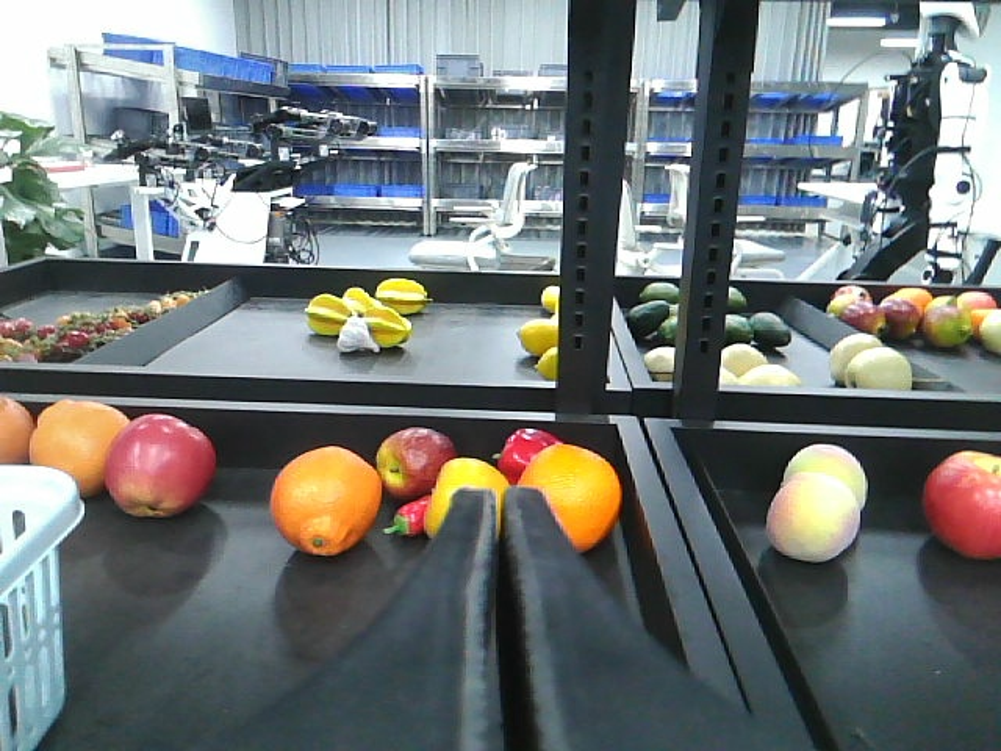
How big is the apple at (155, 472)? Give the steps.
True size ≈ 9.3 cm
Edges: (134, 515), (181, 422)
Size in pixels = √((181 − 134)² + (515 − 422)²) = 104 px
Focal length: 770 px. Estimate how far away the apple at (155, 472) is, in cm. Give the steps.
Depth = focal length × true size / size in pixels = 770 × 9.3 / 104 = 68.9 cm
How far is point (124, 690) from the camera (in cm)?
51.3
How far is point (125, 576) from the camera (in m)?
0.641
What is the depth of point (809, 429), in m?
0.809
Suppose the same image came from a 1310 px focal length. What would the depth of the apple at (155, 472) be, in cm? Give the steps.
Depth = focal length × true size / size in pixels = 1310 × 9.3 / 104 = 117.1 cm
